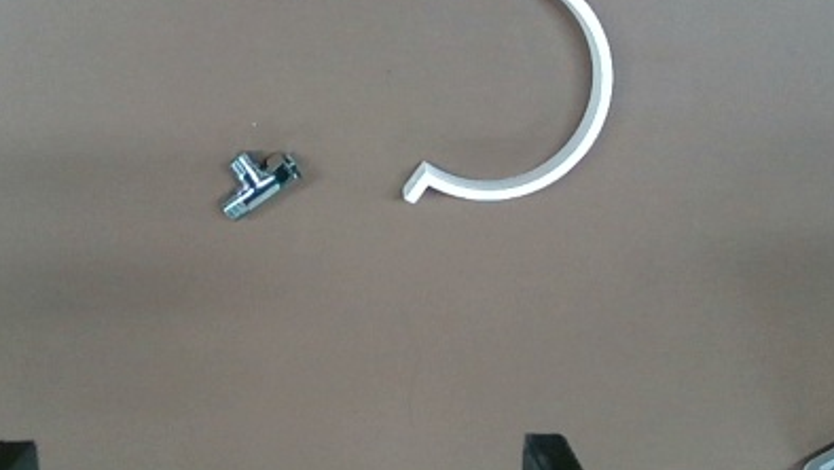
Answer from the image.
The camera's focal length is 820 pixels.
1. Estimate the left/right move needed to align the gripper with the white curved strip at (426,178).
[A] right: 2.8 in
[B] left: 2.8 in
A
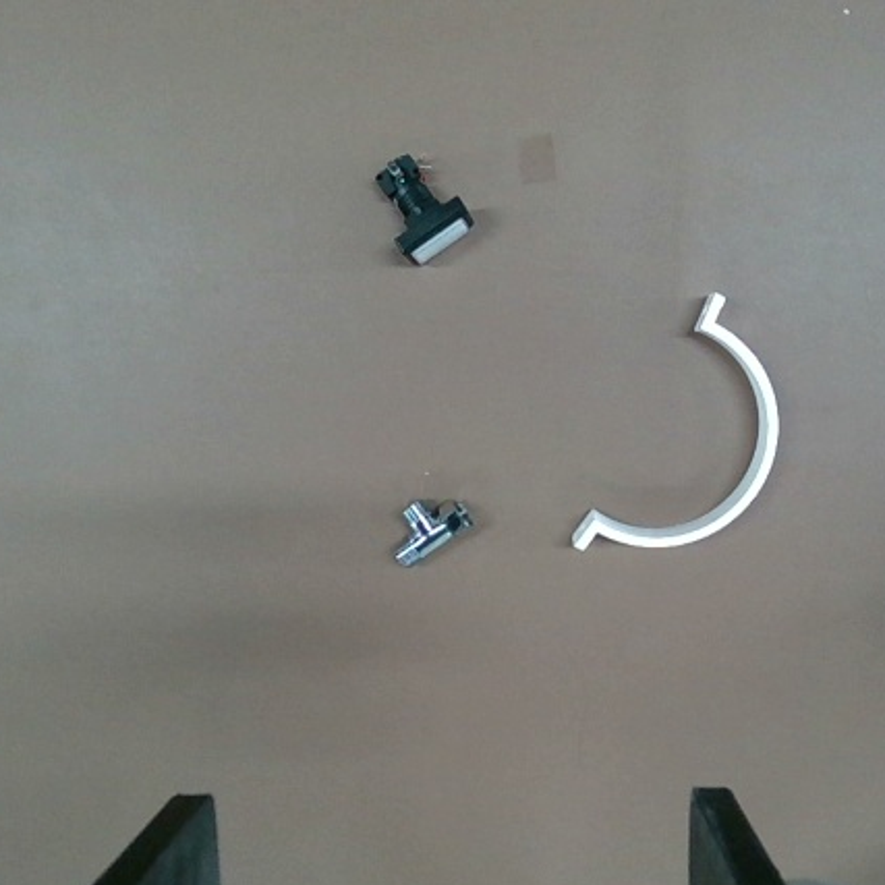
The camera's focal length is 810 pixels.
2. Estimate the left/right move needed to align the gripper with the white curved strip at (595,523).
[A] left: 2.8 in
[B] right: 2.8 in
B
